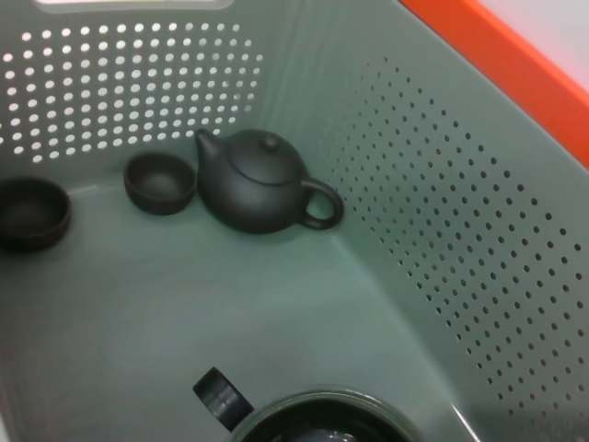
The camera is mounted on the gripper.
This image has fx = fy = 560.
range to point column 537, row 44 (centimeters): 27
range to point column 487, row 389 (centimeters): 33
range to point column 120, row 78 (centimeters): 32
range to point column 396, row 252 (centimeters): 37
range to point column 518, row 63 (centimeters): 27
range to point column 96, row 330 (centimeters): 31
